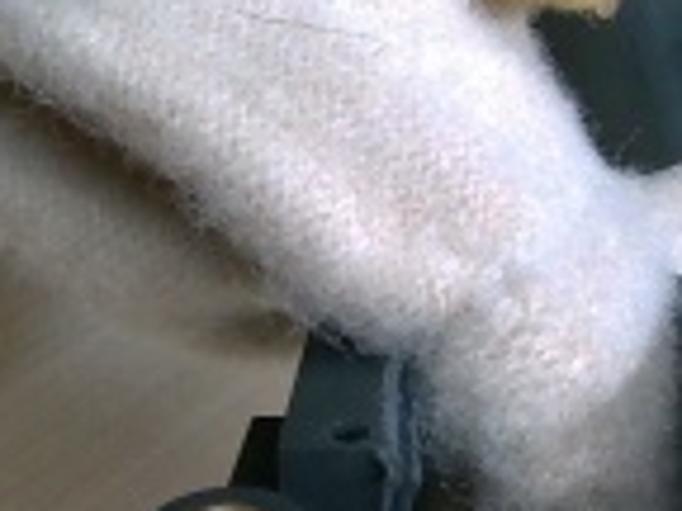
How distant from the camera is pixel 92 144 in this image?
0.09 m

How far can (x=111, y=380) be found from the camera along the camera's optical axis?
0.630 feet

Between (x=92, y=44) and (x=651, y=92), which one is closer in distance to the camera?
(x=92, y=44)

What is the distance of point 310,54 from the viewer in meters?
0.08

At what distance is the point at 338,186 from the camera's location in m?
0.08

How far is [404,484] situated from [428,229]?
0.068ft

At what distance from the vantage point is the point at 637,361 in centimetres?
8.8

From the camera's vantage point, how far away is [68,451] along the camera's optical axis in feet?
0.60

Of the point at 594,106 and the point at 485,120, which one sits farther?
the point at 594,106

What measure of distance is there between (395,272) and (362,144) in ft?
0.04

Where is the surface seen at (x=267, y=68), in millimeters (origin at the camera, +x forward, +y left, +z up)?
(84, 6, 15)

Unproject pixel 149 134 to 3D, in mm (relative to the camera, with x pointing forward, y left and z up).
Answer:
(84, 15, 9)

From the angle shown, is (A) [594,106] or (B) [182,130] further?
(A) [594,106]

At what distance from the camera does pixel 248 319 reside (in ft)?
0.32

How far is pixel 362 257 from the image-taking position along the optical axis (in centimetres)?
8.5

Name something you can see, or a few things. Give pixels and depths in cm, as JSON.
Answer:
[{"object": "cream glove", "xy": [224, 87], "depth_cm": 8.3}]

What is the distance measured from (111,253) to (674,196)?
60 mm

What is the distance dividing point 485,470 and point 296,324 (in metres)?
0.02
